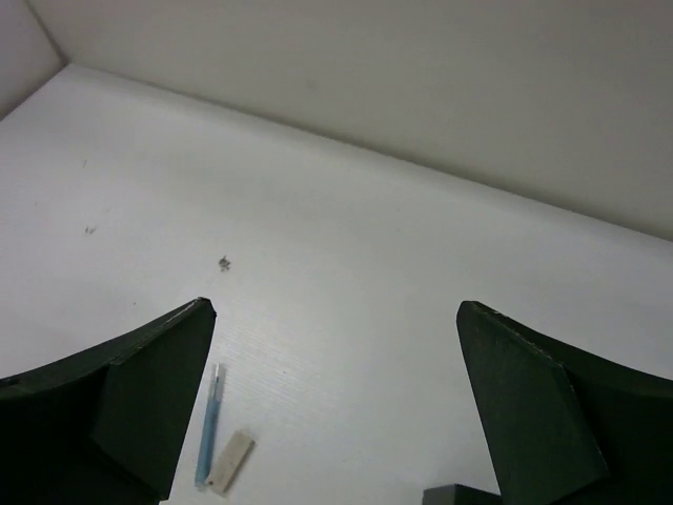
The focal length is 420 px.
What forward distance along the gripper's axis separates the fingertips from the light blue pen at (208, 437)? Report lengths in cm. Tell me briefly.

Around 4.8 centimetres to go.

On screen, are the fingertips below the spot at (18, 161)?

Yes.

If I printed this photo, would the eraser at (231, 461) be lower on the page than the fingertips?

Yes.

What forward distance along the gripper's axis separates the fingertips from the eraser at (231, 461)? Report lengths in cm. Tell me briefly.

Around 2.5 centimetres to go.

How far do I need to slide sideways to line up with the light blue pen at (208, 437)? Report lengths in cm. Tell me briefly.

Looks like 12.5 centimetres to the left.

